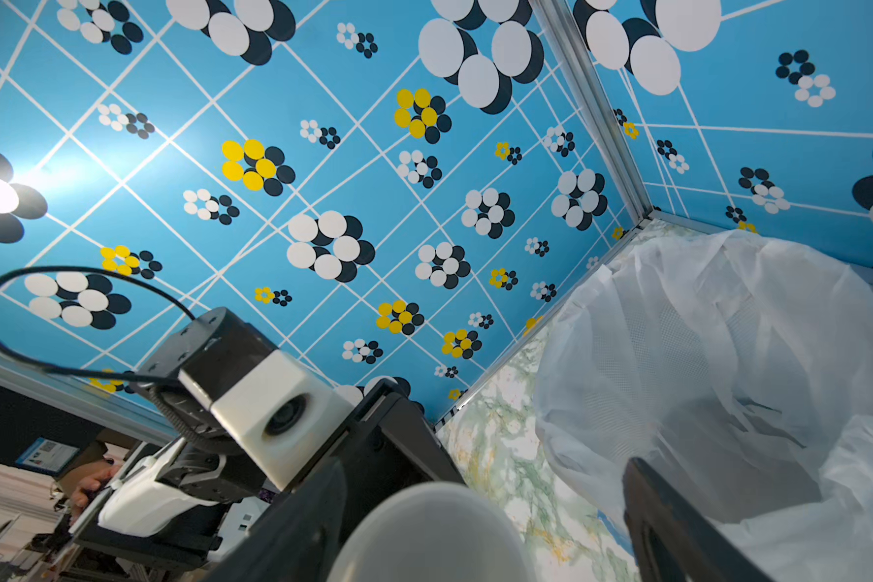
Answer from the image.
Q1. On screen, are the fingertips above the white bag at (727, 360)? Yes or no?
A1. No

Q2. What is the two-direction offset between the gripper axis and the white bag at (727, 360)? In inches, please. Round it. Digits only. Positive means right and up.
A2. 11, -6

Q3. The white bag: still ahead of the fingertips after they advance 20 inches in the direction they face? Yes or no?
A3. No

